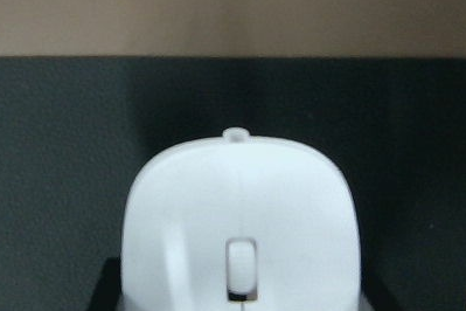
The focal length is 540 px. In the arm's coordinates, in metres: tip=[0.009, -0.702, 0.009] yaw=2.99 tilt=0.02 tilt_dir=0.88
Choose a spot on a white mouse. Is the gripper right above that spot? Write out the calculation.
White mouse: at (242, 246)
Going straight down, the gripper lands at: (233, 284)
Offset right in the image ≈ 0.001 m
Offset up in the image ≈ 0.024 m
Image right, in the arm's axes = (cos(yaw), sin(yaw)) = (cos(2.99), sin(2.99)) = (-0.989, 0.151)
Image up, in the arm's axes = (-sin(yaw), cos(yaw)) = (-0.151, -0.989)
Move = offset right × image right + offset up × image up = 0.001 × (-0.989, 0.151) + 0.024 × (-0.151, -0.989) = (-0.005, -0.024) m
Goal = tip + move = (0.009, -0.702) + (-0.005, -0.024) = (0.004, -0.726) m
Distance to move = √((-0.005)² + (-0.024)²) = 0.025 m
Lined up (within 0.02 m)? 0.025 ≥ 0.02, so no
